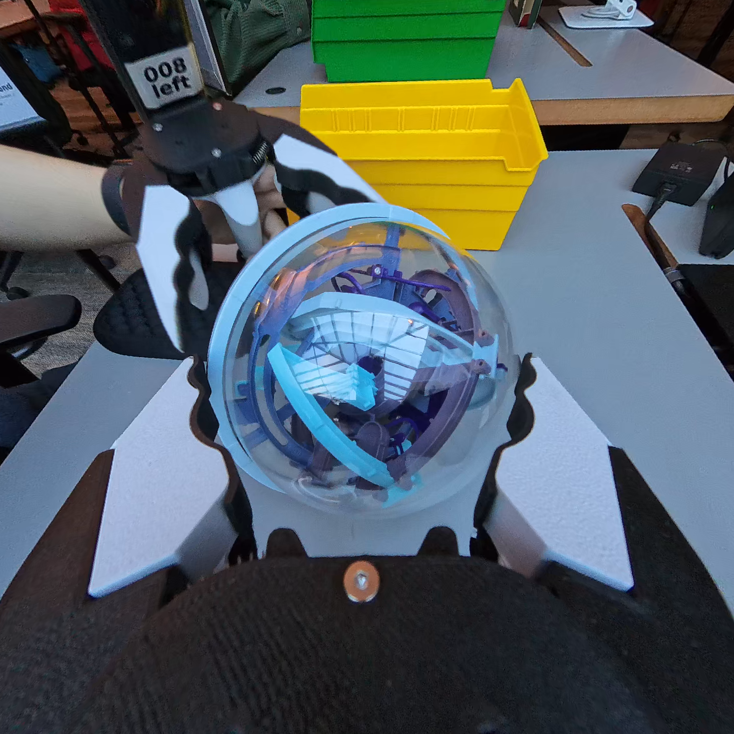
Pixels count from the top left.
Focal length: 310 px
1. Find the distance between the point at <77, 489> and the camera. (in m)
0.069 m
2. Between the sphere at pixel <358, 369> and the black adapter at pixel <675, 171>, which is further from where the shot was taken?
The black adapter
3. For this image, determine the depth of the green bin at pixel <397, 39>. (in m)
0.468 m
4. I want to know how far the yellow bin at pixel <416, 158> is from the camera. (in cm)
27.7 cm
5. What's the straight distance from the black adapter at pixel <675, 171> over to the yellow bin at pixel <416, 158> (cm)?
35.0 cm
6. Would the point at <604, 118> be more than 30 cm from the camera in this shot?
Yep
